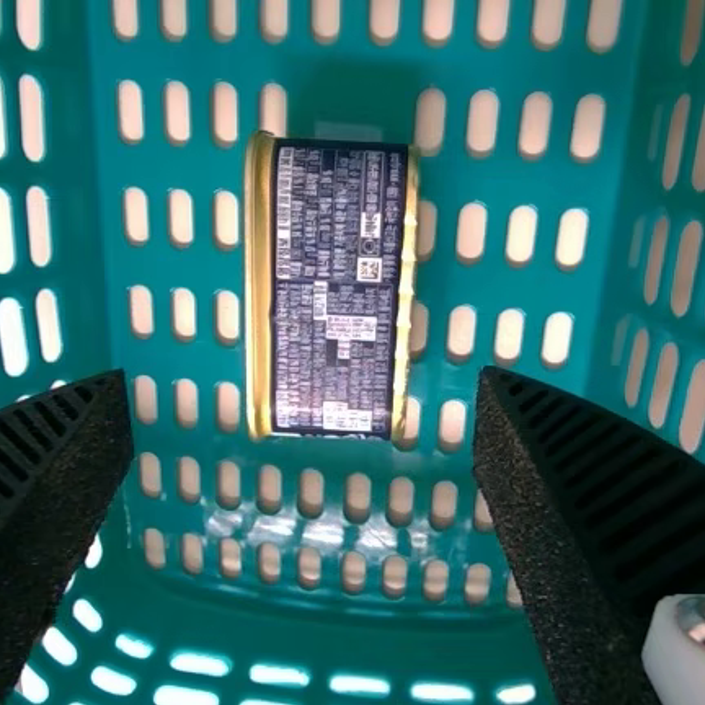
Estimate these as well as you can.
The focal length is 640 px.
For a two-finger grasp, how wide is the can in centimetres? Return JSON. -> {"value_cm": 5.1}
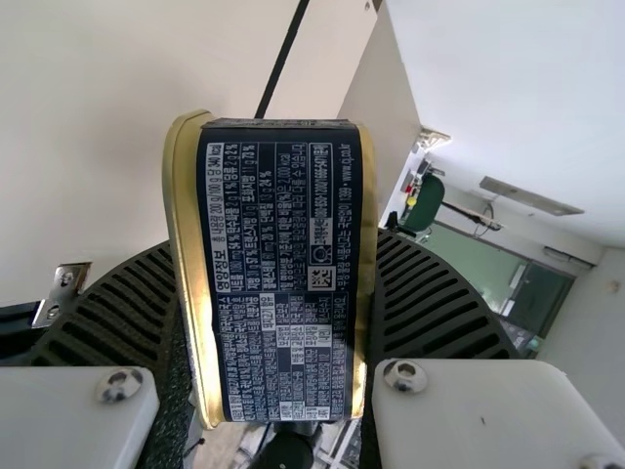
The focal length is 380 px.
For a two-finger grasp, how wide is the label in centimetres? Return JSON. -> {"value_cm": 3.7}
